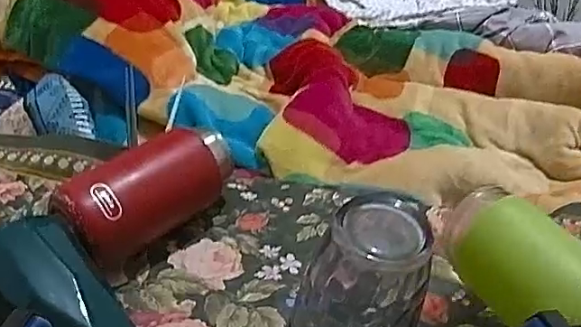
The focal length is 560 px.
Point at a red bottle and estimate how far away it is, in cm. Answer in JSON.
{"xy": [142, 193], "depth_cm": 32.7}
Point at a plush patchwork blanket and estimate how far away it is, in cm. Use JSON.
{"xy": [218, 31], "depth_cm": 86.0}
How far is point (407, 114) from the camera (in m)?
0.714
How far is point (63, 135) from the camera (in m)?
0.584
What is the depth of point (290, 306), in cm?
32.8
